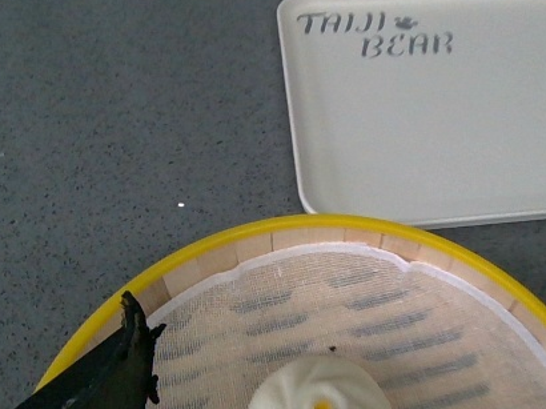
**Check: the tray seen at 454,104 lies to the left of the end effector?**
Nope

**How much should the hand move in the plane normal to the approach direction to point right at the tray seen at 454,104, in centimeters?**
right 9.3, then down 5.1

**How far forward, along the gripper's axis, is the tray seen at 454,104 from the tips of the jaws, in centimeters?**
31.0

